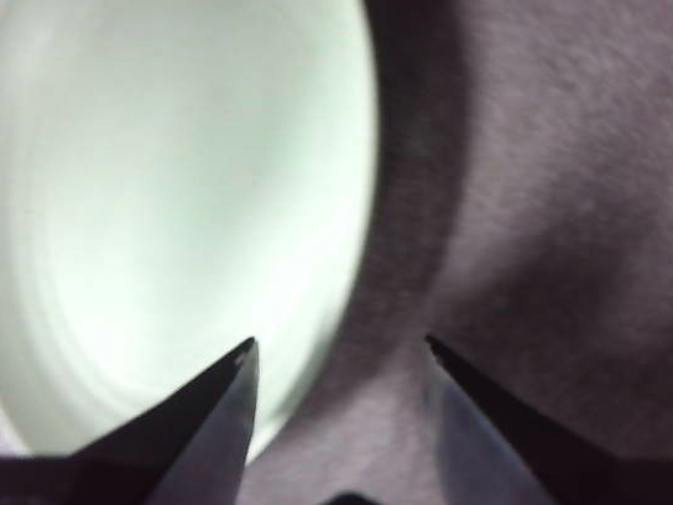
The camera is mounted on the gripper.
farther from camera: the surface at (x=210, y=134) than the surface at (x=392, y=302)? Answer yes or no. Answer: Yes
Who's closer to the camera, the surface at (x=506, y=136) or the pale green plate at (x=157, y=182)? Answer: Should be the surface at (x=506, y=136).
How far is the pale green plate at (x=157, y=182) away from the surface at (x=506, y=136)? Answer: Estimated: 12.8 centimetres.
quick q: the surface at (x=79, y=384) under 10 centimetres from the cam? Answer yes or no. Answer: No
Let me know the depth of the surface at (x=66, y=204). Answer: The depth is 23.8 centimetres.
